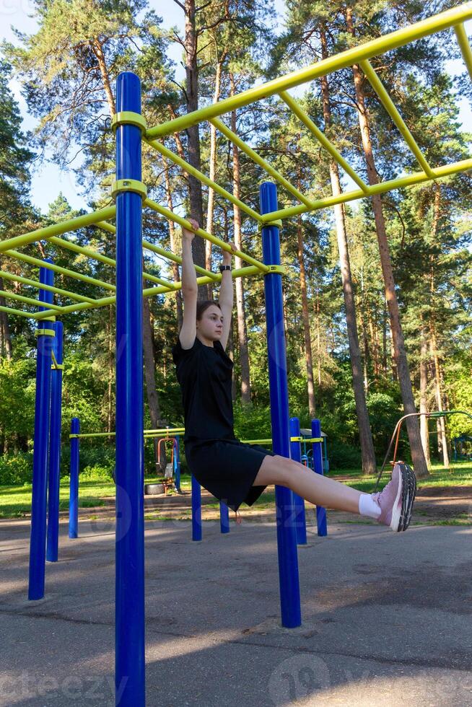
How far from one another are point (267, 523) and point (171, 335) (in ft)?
60.5

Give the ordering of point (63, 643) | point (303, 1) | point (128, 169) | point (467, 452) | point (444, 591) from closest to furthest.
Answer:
point (128, 169), point (63, 643), point (444, 591), point (303, 1), point (467, 452)

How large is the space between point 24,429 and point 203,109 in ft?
59.7

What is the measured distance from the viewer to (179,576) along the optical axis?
417 centimetres

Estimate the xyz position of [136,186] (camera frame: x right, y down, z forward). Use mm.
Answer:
(-376, -628, 2082)

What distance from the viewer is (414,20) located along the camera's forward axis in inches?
484

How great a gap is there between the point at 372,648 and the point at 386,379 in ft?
101

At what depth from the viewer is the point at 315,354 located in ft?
88.3

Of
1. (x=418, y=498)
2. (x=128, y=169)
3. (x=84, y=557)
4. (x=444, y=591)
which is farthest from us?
(x=418, y=498)

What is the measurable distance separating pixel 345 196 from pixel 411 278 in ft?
67.3

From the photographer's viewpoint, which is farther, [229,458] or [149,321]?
[149,321]

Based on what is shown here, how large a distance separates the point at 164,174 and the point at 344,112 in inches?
229

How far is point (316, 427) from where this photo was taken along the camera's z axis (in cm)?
607

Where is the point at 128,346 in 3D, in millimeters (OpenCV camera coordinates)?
(-379, -24, 1959)

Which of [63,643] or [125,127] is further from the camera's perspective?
[63,643]

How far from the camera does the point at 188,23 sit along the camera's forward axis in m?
10.6

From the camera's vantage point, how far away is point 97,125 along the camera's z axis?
1318 cm

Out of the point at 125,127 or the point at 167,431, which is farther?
the point at 167,431

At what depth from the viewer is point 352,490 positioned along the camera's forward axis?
215 cm

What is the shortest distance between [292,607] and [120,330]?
1.74m

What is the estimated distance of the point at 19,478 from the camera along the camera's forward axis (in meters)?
17.7

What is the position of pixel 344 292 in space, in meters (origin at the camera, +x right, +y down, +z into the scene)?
(3.13, -1.76, 15.97)

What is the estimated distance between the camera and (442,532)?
579 cm
